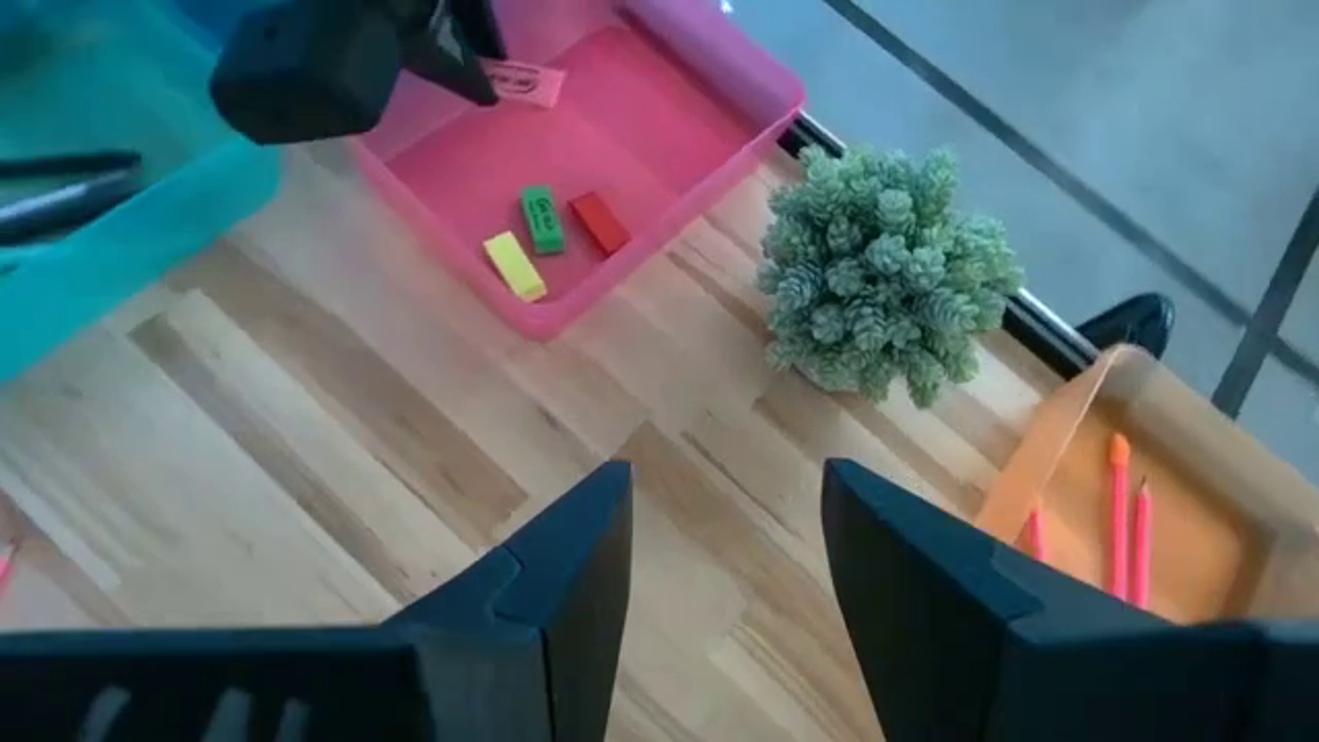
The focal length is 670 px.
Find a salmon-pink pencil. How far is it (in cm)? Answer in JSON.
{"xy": [1120, 450], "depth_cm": 47.1}
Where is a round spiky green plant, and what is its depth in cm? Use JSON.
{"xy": [891, 275], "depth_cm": 34.2}
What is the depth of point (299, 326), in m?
0.397
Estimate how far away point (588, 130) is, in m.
0.488
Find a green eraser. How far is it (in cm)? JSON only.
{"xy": [538, 203], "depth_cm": 45.0}
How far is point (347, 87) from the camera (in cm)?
21.8
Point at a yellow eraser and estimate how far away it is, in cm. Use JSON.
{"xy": [505, 254], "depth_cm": 43.0}
